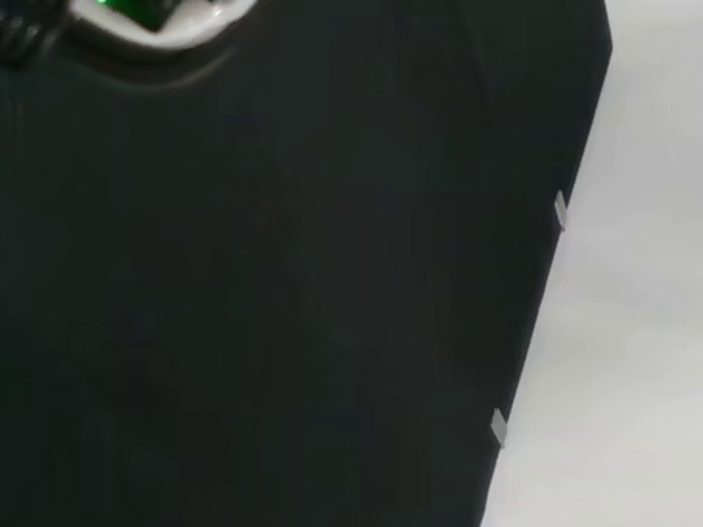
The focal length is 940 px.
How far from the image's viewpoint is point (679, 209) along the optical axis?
925 mm

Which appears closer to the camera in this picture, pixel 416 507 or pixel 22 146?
pixel 22 146

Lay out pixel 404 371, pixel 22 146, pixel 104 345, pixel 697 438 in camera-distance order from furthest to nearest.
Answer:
pixel 697 438, pixel 404 371, pixel 104 345, pixel 22 146

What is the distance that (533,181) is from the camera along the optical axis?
897 mm

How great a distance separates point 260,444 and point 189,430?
6.5 cm

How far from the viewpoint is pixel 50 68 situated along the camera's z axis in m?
0.363

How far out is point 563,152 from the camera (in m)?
0.977

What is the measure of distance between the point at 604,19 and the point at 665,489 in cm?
55.3

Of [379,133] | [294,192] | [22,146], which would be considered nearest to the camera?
[22,146]

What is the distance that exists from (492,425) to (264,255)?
15.99 inches

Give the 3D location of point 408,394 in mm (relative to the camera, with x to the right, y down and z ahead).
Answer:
(41, 94, 674)

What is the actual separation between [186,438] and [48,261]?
0.408ft

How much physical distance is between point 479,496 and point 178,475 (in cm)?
42.9

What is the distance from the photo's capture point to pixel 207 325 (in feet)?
1.508

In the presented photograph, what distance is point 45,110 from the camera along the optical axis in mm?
362

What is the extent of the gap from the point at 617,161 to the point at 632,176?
0.033 m

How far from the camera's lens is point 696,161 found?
37.37 inches

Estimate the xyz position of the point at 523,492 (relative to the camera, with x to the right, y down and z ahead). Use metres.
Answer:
(0.148, 0.198, 0.817)

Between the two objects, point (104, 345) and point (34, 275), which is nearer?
point (34, 275)

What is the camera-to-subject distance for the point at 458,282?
2.443 ft

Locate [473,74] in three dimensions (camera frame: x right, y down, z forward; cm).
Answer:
(9.5, -14.8, 74.6)

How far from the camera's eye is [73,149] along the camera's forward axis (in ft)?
1.232

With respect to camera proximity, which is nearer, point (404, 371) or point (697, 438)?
point (404, 371)
